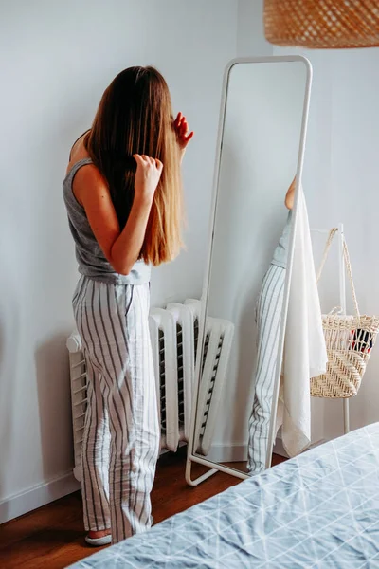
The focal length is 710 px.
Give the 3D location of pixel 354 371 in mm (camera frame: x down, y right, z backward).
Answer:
(307, 585, -2502)

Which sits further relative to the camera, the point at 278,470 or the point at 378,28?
the point at 278,470

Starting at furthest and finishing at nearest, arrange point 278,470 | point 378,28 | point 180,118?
point 180,118, point 278,470, point 378,28

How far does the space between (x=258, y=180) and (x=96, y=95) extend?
0.62m

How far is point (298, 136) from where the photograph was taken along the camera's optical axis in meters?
2.33

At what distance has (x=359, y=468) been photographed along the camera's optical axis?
1.51 metres

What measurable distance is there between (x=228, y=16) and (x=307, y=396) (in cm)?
153

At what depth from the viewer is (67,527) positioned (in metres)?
2.32

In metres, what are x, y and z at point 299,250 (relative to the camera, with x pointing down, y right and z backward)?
(-0.11, 0.37, -2.39)

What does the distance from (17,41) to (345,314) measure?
1.49 m

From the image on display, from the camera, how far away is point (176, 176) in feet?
6.66

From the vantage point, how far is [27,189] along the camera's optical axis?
2.23 metres

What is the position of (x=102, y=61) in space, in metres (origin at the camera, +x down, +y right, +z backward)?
(-0.75, -0.29, -2.39)

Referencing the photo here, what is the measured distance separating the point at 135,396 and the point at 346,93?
1.47 m

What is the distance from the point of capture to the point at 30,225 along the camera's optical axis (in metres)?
2.26

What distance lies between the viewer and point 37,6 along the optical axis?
2.16 metres

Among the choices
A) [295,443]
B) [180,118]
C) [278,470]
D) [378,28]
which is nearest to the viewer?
[378,28]

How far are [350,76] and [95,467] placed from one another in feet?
5.61

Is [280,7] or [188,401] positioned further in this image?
[188,401]

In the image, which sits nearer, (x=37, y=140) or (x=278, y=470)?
(x=278, y=470)

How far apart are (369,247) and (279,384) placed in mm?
691

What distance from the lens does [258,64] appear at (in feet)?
7.84

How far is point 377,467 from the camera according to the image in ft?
5.01
